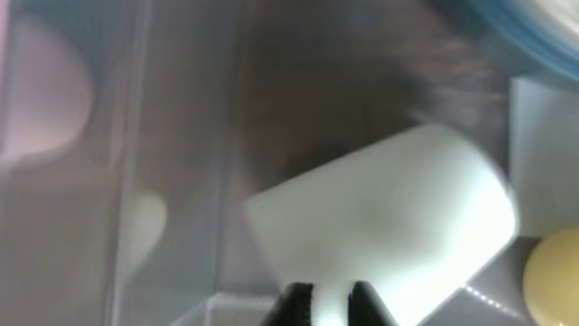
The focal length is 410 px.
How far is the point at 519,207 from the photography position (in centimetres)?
19.6

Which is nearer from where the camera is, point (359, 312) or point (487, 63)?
point (359, 312)

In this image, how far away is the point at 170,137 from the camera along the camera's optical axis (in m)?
0.20

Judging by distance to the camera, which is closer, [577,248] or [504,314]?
[577,248]

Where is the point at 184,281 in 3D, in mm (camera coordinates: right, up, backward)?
(-51, -58, -204)

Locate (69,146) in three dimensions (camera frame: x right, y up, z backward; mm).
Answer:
(-106, 8, -207)

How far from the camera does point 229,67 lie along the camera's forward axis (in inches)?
8.01

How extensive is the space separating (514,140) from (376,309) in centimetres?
15.8

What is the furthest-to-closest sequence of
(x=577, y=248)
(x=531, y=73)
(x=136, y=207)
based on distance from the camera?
(x=136, y=207), (x=531, y=73), (x=577, y=248)

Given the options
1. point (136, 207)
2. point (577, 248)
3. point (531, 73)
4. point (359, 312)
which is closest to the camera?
point (359, 312)

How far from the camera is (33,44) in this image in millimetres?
208

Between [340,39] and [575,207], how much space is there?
145 millimetres

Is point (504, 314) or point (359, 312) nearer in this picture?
point (359, 312)

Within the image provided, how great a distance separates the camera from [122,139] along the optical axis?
0.21m

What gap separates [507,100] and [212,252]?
16.5cm

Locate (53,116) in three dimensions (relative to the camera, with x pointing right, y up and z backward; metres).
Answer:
(-0.114, 0.023, -0.207)

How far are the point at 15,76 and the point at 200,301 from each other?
0.14 m

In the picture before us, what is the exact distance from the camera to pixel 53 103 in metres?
0.21

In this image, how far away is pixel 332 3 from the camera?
201 mm

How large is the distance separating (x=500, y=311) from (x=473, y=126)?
0.09m

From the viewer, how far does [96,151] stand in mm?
206

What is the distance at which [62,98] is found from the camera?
207 millimetres

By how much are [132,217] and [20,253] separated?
0.186ft
